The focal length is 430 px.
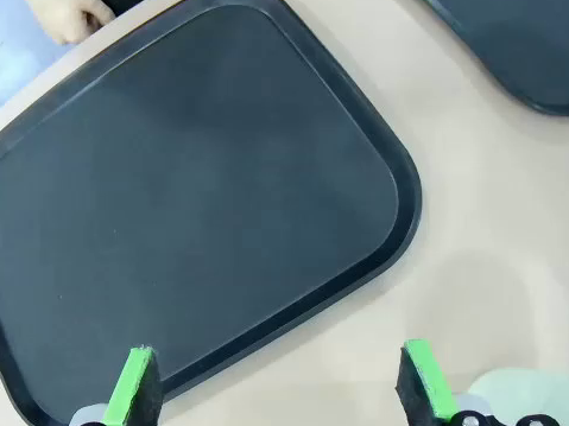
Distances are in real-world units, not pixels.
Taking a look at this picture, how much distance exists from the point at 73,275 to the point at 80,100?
0.486ft

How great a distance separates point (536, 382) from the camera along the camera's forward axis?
0.179 metres

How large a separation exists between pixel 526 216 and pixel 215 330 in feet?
0.762

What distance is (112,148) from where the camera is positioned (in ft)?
1.029

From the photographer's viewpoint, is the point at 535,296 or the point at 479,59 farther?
the point at 479,59

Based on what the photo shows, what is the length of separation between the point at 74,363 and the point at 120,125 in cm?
18.7

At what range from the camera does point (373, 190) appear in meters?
0.286

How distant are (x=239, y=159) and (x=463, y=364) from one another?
20.9cm

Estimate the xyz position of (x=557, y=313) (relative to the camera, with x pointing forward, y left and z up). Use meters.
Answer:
(0.257, -0.195, -0.069)

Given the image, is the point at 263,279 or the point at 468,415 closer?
the point at 468,415

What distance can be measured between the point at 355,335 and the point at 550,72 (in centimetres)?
26.3

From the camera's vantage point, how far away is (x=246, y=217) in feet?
0.953

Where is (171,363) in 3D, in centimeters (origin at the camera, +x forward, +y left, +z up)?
(27.3, 7.7, -10.2)

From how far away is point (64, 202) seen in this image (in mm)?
308

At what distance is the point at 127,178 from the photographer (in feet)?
1.005

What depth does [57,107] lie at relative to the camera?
1.080ft

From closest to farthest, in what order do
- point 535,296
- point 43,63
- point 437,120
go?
point 535,296
point 437,120
point 43,63

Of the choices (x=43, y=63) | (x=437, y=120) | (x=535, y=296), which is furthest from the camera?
(x=43, y=63)

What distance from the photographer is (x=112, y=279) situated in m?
0.290

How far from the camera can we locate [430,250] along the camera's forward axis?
27.7 centimetres

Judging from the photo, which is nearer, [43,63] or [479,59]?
[479,59]

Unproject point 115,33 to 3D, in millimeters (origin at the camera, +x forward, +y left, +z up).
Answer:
(346, 151, 164)

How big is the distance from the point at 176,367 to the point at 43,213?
0.164m
